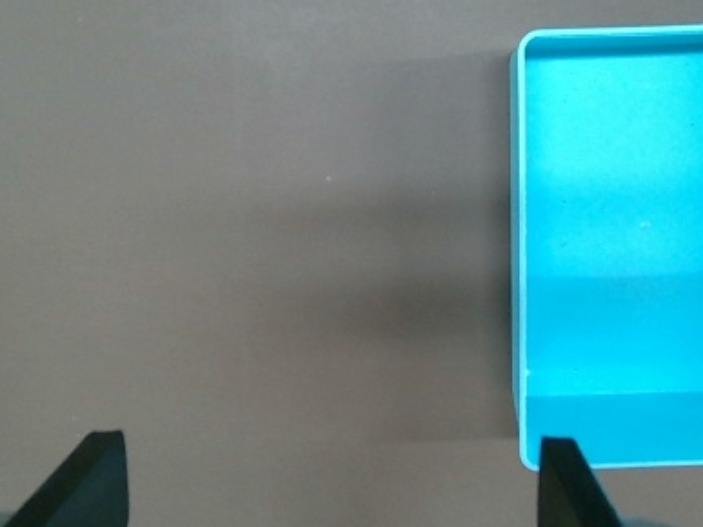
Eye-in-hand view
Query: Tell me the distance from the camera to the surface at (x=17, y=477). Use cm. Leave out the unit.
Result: 67.8
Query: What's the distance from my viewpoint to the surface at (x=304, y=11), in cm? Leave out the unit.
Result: 54.7
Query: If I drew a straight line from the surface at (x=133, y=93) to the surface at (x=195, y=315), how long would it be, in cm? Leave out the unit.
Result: 19.5
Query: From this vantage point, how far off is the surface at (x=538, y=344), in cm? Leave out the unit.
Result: 60.7
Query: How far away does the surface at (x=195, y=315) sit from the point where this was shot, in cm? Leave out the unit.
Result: 62.3
